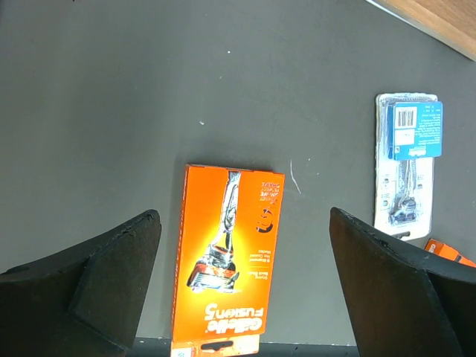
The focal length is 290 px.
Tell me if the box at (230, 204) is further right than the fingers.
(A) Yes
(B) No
(B) No
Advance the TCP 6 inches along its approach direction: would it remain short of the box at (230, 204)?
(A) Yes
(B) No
(B) No
